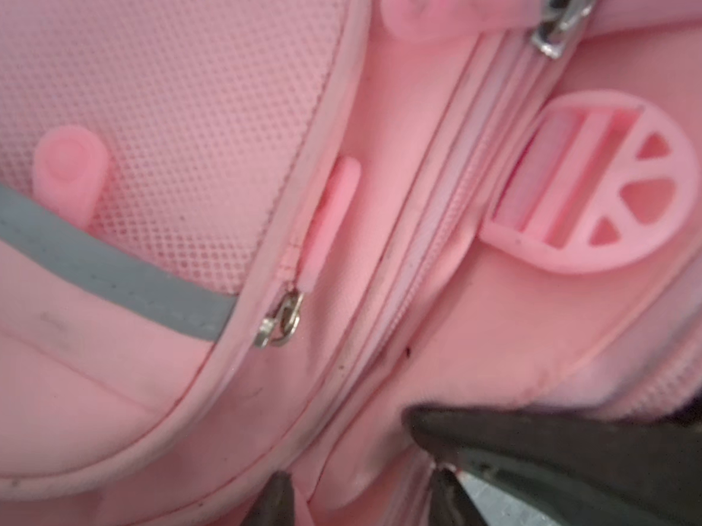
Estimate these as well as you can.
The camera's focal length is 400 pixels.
Distance of the spot at pixel [524, 52] from the lens?
7.7 centimeters

How much distance separates the camera from the spot at pixel [328, 121]?
7.9 centimeters

Which has more distance from the camera: the spot at pixel [647, 132] or the spot at pixel [116, 385]?
the spot at pixel [116, 385]

If I'm looking through this camera, how far away is the spot at pixel [597, 245]?
7.2 centimeters

If you stretched a string from the spot at pixel [524, 52] straight to the spot at pixel [647, 132], how long would it be?
2.7 centimeters

